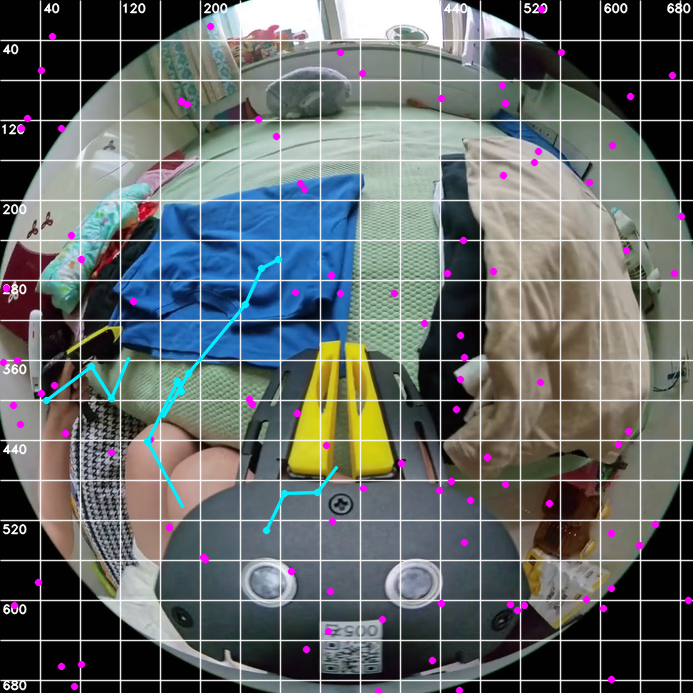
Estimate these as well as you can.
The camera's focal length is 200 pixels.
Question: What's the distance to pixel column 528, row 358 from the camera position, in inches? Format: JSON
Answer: {"value_in": 3.2}

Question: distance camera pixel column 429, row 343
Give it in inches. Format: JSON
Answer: {"value_in": 6.1}

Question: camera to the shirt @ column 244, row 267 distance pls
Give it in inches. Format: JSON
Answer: {"value_in": 9.6}

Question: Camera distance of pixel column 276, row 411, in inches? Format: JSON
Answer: {"value_in": 2.9}

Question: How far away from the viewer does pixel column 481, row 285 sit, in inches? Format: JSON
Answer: {"value_in": 5.4}

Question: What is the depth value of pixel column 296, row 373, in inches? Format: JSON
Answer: {"value_in": 3.6}

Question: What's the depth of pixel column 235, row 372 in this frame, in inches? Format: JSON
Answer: {"value_in": 8.5}

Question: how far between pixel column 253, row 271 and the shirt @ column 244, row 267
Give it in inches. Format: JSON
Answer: {"value_in": 0.8}

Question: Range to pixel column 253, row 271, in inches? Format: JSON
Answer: {"value_in": 9.5}

